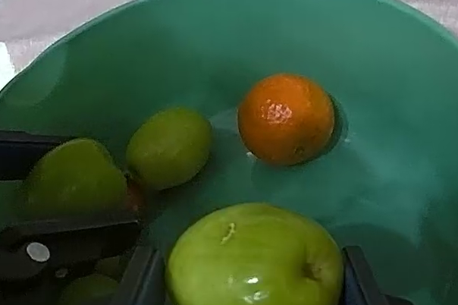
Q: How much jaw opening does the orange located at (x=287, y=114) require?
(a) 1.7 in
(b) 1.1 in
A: a
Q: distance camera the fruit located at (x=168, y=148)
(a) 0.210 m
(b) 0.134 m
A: a
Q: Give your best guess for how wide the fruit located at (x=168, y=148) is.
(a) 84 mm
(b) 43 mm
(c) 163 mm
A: b
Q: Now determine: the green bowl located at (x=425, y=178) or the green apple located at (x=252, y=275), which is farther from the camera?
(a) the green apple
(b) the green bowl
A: b
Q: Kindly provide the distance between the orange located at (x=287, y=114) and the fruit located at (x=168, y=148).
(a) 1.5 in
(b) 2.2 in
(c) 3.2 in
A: b
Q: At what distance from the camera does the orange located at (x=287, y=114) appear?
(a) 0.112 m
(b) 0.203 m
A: b
